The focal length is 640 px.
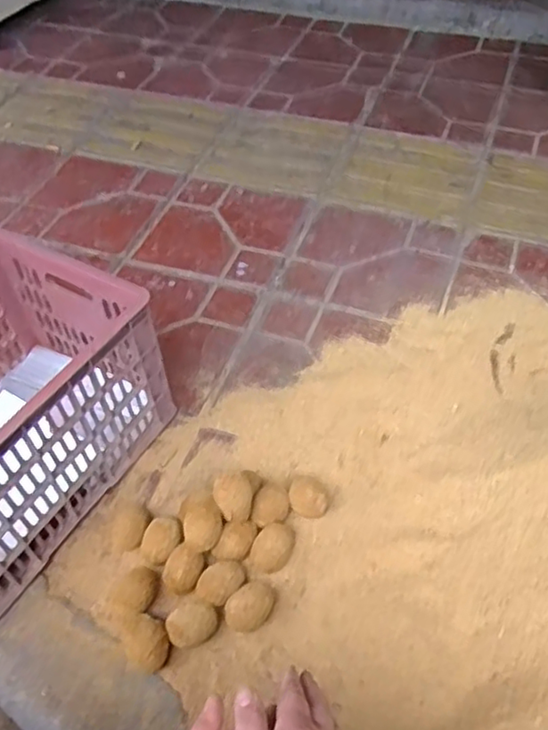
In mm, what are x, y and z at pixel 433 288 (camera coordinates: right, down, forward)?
(285, -136, 1143)

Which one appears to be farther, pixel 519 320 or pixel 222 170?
pixel 222 170

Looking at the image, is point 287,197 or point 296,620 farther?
point 287,197

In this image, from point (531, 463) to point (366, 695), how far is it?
13.96 inches

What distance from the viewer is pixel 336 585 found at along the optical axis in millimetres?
807

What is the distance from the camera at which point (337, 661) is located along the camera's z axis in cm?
75.2

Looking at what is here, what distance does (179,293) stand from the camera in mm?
1154

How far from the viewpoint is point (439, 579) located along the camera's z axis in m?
0.798

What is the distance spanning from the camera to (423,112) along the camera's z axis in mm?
1537

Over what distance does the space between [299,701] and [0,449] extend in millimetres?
407

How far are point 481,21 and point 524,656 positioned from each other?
170.5 cm

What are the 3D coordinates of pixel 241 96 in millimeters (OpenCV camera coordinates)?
(-80, -671, 1611)

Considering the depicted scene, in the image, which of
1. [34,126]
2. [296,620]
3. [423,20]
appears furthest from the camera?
[423,20]

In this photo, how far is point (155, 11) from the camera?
1926mm

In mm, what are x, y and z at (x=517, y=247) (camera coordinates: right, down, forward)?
(463, -223, 1218)

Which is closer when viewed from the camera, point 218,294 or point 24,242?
point 24,242

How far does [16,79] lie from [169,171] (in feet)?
1.973

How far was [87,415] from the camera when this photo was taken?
808 mm

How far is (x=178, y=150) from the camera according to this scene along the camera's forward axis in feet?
4.751

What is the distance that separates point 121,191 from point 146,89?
1.471ft

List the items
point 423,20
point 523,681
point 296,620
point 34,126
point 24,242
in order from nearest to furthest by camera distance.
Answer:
1. point 523,681
2. point 296,620
3. point 24,242
4. point 34,126
5. point 423,20

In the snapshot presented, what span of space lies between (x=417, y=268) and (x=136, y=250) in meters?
0.535

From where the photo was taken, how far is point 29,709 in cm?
73.1
